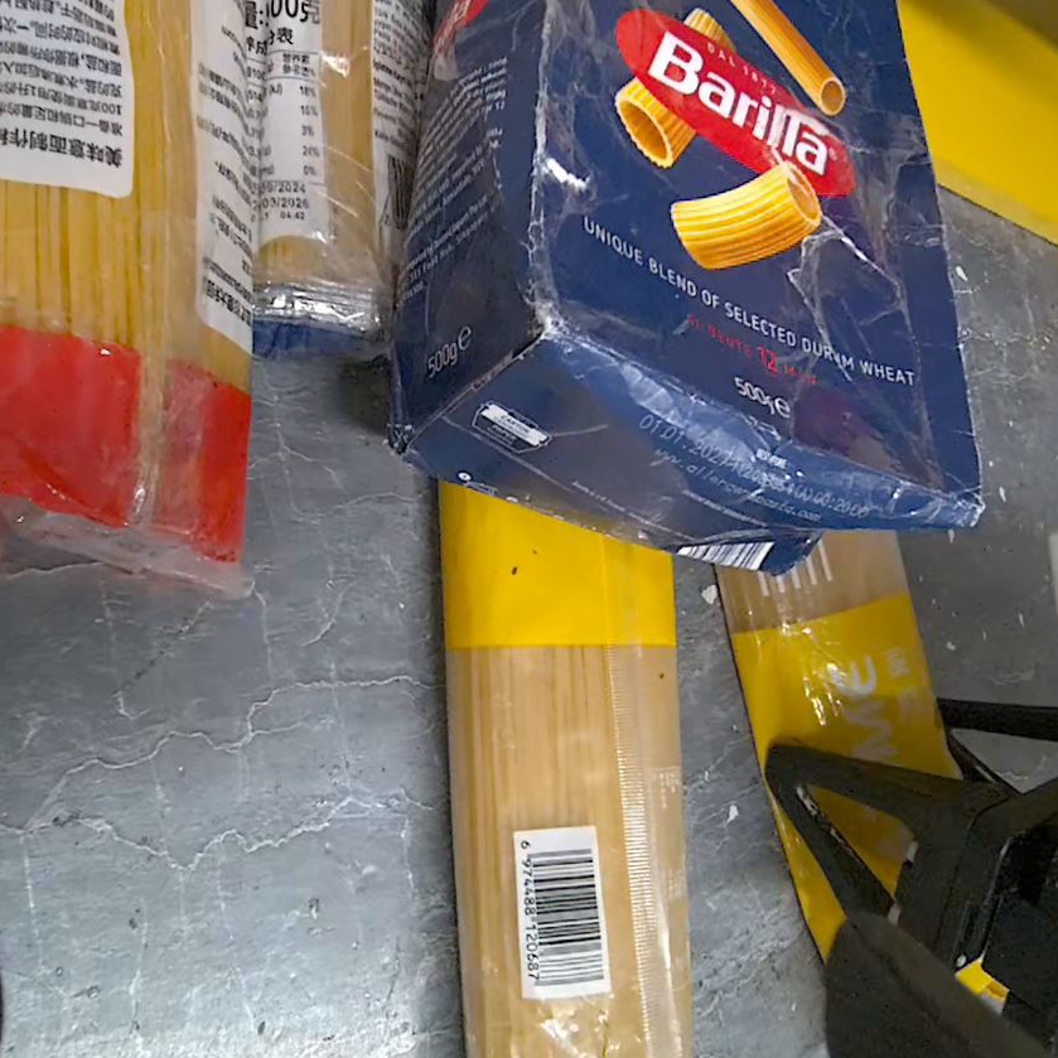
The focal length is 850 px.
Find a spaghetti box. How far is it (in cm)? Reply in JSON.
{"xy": [674, 337], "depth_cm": 19.7}
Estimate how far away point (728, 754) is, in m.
0.30
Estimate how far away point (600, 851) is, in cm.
23.4
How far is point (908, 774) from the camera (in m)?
0.26
